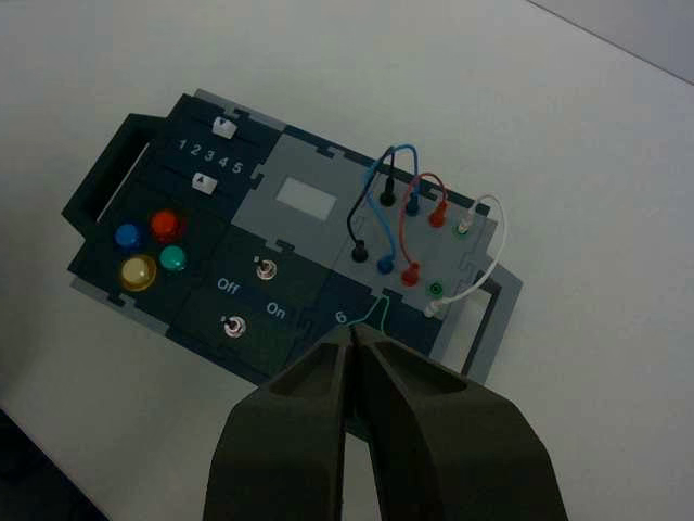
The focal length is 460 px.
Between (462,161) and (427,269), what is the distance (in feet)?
0.591

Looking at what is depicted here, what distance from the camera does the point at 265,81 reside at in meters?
0.545

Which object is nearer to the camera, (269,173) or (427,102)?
(269,173)

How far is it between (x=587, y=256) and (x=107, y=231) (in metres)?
0.461

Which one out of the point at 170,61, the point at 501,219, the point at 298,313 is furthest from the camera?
the point at 170,61

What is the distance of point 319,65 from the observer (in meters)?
0.551

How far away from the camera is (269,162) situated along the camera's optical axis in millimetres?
416

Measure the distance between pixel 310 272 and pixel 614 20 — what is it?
47.8 centimetres

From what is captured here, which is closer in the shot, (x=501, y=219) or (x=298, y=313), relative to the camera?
(x=298, y=313)

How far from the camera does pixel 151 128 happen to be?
428 mm

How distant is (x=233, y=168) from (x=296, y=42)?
9.48 inches

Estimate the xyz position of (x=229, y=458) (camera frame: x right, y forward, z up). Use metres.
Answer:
(-0.018, 0.070, -0.030)

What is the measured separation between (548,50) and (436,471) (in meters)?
0.601

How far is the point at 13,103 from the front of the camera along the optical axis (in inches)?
21.35

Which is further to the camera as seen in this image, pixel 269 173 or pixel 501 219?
pixel 501 219

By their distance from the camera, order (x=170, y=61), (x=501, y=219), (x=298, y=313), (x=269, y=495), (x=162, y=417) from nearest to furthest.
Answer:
(x=269, y=495) < (x=298, y=313) < (x=162, y=417) < (x=501, y=219) < (x=170, y=61)

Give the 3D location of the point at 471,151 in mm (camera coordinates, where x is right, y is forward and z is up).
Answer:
(136, 513, 120)

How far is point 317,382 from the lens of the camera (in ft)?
0.313

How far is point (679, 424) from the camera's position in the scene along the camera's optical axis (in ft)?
1.403

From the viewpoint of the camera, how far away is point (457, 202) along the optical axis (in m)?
0.404

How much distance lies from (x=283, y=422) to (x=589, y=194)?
19.88 inches

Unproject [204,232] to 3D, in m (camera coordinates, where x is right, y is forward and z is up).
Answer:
(-0.125, 0.397, 0.024)

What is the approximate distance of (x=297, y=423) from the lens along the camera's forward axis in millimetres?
78
